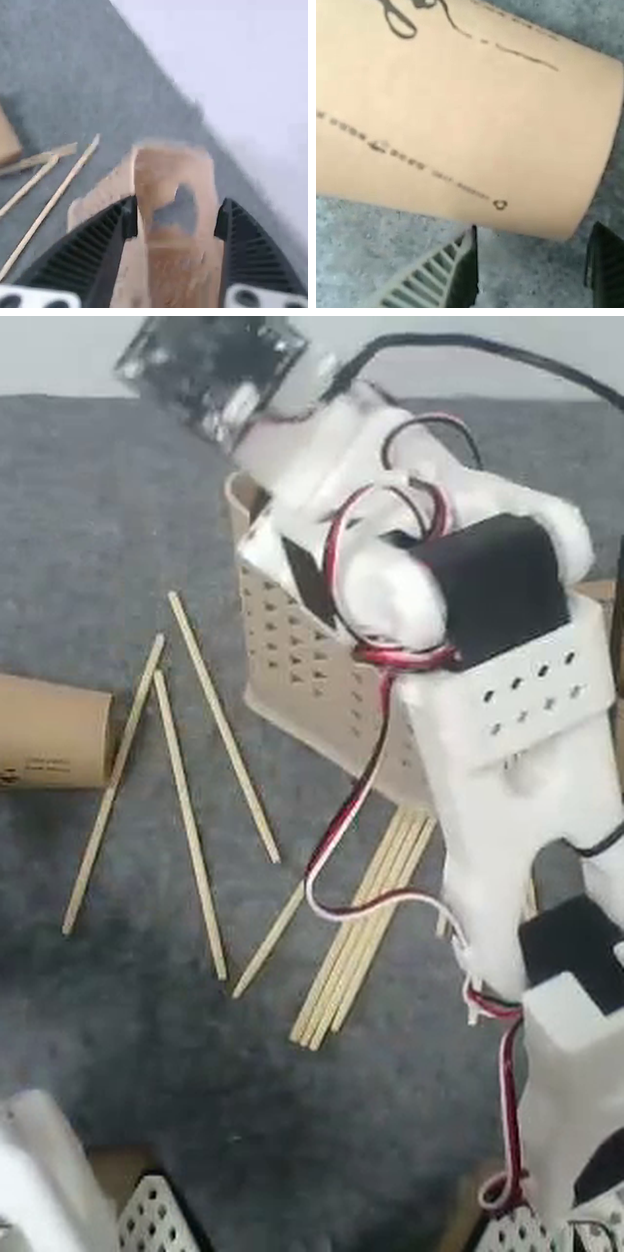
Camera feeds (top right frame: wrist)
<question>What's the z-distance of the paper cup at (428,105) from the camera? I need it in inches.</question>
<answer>3.8 in</answer>
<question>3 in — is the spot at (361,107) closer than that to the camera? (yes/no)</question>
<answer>no</answer>
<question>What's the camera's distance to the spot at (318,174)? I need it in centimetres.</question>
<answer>10.6 cm</answer>
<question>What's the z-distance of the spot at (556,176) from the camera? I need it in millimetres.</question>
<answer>99 mm</answer>
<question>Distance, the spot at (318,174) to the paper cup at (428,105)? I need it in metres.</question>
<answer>0.031 m</answer>
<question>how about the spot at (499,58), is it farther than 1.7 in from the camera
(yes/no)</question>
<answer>yes</answer>
